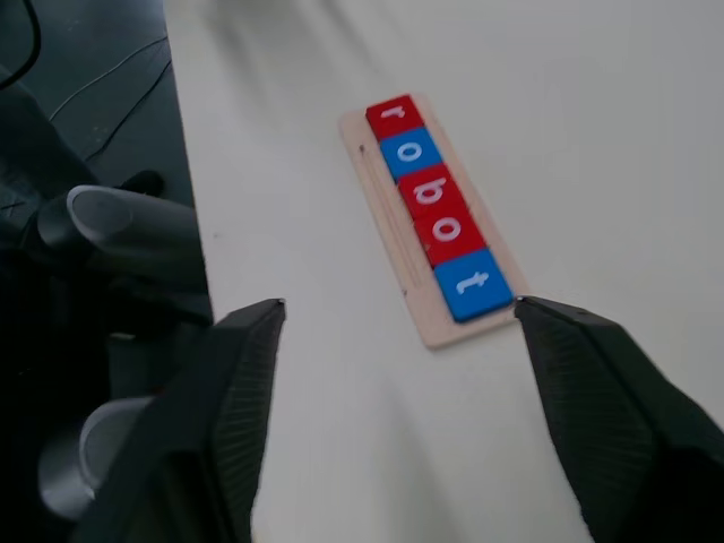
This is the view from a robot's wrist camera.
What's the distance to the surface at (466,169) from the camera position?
Roughly 275 mm from the viewpoint.
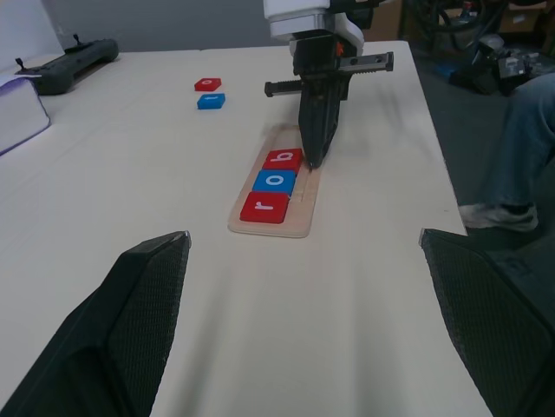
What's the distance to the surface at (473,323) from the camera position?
Roughly 77 mm from the viewpoint.
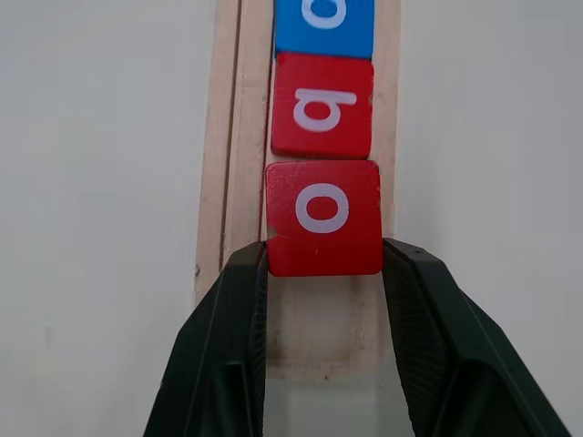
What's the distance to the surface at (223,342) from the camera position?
Roughly 62 mm from the viewpoint.
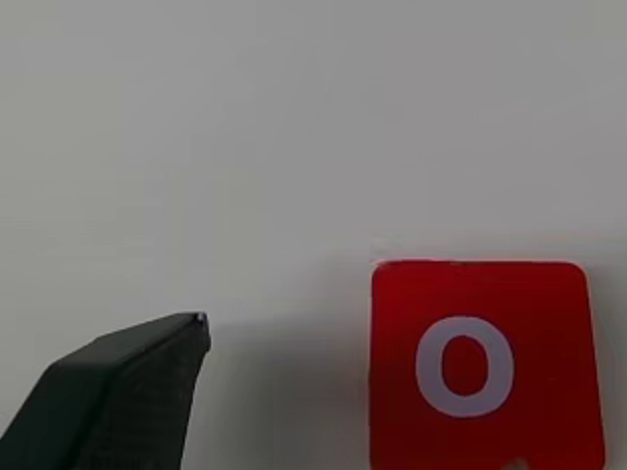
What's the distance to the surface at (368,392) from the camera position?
Roughly 116 mm from the viewpoint.
